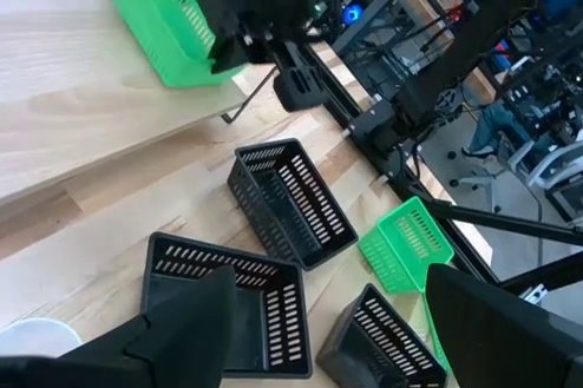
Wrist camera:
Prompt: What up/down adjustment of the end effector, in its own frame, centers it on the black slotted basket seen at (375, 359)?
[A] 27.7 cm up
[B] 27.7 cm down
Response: B

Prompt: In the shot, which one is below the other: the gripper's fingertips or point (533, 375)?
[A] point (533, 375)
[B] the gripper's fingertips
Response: A

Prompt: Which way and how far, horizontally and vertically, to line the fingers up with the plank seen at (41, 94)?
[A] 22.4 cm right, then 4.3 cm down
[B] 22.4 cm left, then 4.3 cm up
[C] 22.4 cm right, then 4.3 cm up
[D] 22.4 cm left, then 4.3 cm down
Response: B

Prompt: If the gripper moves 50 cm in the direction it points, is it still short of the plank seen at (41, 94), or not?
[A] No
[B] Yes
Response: A

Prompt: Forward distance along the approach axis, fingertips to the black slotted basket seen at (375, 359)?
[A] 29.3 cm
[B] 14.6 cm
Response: A

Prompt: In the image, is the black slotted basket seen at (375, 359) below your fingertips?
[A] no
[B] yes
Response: B

